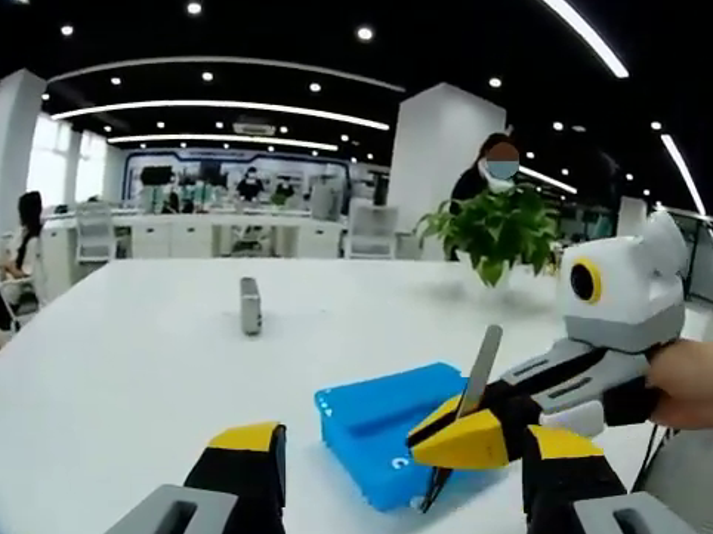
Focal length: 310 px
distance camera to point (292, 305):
656 mm
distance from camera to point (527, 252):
686 mm
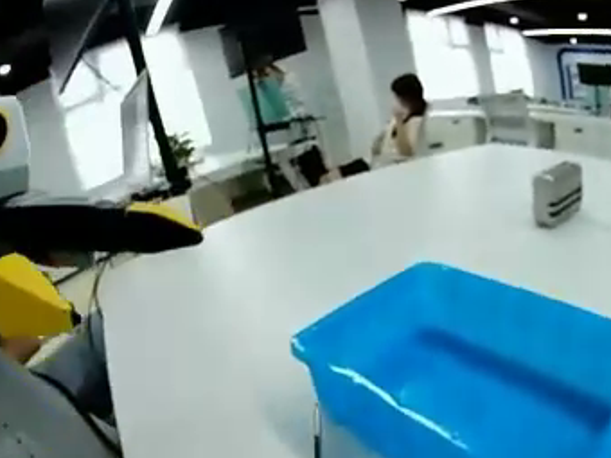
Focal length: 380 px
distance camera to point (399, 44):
3877 mm
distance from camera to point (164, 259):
617 mm
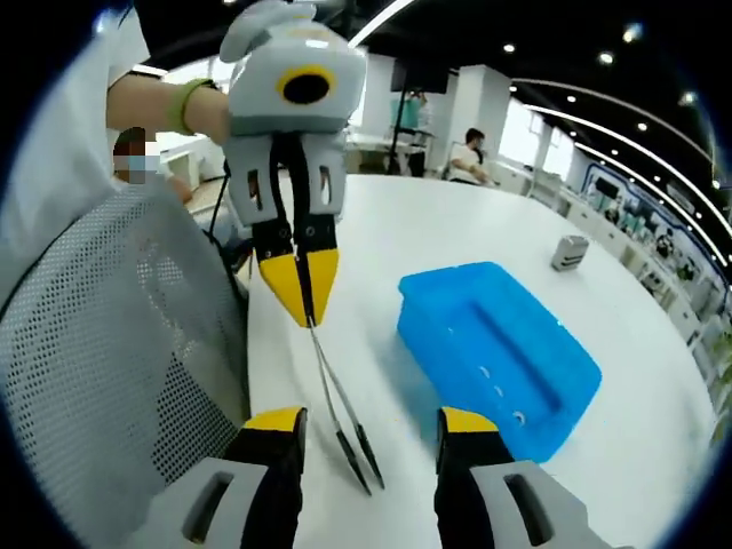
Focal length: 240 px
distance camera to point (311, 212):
135 mm
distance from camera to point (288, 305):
136 mm
